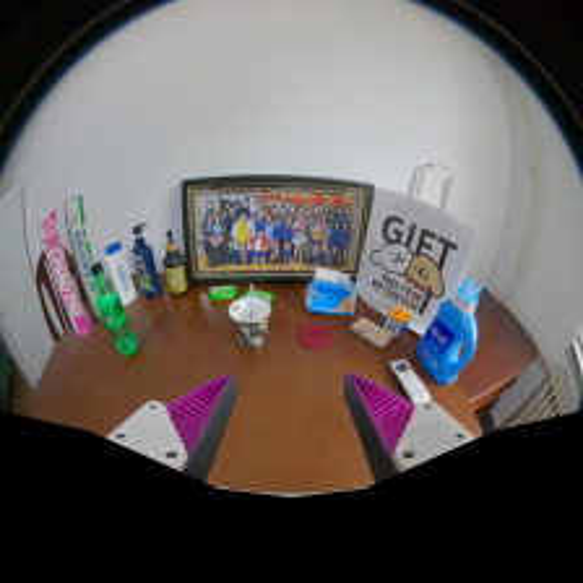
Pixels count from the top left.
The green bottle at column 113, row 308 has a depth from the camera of 15 in.
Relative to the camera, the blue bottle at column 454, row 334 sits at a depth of 16 in.
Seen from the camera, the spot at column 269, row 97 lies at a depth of 20 in.
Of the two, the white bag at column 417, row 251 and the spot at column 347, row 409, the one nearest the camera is the spot at column 347, row 409.
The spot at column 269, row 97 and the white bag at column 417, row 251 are 25 in apart.
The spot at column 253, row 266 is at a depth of 29 in.
